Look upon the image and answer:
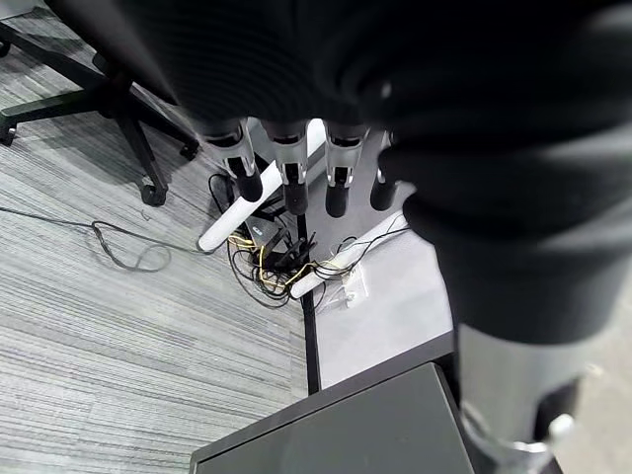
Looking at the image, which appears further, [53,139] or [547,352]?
[53,139]

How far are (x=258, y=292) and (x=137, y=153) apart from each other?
501 mm

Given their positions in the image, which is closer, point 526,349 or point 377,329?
point 526,349

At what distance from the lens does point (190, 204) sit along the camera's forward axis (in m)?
0.944

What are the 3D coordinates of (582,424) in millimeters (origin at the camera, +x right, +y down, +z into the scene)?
(145, 94, 171)

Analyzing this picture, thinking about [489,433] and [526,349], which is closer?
[526,349]

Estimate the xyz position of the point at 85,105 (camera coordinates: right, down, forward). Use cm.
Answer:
(-57.0, -36.4, 73.6)

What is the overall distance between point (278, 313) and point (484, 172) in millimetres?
954

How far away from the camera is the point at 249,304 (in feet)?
2.959

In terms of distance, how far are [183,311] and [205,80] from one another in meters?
0.762

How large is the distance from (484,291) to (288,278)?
3.344 feet

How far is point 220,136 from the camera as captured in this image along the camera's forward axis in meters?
0.114

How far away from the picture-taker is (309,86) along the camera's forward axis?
0.224ft

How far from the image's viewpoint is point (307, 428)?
29.4cm

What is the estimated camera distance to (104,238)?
2.274 ft

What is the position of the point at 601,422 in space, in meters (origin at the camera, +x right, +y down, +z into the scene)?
(0.151, 0.090, 0.165)

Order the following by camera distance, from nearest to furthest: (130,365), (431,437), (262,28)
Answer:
(262,28), (431,437), (130,365)

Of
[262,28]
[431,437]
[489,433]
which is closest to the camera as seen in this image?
[262,28]

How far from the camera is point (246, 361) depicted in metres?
0.795

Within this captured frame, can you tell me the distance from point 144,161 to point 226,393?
63.1cm

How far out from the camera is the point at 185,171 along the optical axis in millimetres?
1010

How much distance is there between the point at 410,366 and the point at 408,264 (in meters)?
0.664

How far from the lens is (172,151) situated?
101.6cm
